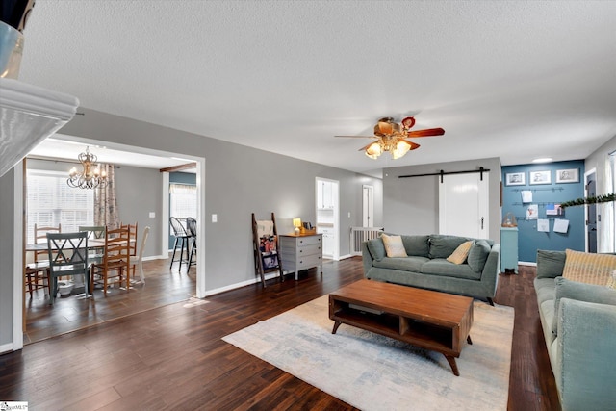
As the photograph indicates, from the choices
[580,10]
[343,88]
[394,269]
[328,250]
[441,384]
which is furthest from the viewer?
[328,250]

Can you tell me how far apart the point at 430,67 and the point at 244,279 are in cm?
393

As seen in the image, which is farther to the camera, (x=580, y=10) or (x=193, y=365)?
(x=193, y=365)

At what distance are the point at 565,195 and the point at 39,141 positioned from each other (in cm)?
812

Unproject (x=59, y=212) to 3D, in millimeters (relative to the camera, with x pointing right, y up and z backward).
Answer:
(-4996, -135, -5836)

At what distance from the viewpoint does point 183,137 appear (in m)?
3.92

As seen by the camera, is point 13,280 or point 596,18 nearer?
point 596,18

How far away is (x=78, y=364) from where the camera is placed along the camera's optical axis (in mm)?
2367

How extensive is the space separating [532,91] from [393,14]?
1830 mm

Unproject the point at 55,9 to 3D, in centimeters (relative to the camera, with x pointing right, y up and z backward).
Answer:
(-141, 109, -162)

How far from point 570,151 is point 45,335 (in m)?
7.90

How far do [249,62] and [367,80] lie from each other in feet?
3.16

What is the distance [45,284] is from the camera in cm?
459

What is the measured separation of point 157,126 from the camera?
12.0ft

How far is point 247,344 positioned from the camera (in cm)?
271

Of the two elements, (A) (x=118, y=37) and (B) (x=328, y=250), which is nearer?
(A) (x=118, y=37)

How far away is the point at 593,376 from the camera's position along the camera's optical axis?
1.51 m

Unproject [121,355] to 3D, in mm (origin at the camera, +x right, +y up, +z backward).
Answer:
(-1603, -1292, -2502)

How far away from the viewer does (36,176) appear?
219 inches

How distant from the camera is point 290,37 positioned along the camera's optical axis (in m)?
1.85

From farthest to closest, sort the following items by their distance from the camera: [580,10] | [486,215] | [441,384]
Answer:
[486,215], [441,384], [580,10]

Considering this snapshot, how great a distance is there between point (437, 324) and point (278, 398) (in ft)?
4.27

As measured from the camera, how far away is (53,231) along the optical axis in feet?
17.7
